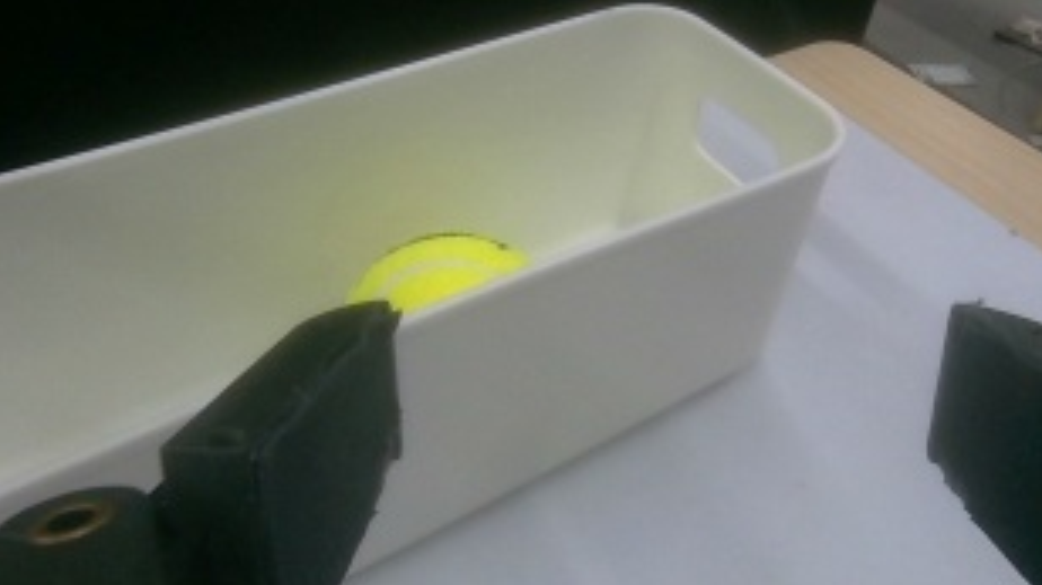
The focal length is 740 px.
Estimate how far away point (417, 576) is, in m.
0.207
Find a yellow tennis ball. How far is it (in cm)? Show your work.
Pixel: (438, 272)
Edge pixels: (350, 300), (502, 243)
Span in the image = sqrt((502 - 350)^2 + (300 - 243)^2) = 162 px
Physical span ≈ 4.7 cm
Distance from the camera = focal length * physical span / span in the image = 740 * 4.7 / 162 = 21.5 cm
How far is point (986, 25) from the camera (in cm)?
189.7
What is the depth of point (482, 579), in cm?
20.7
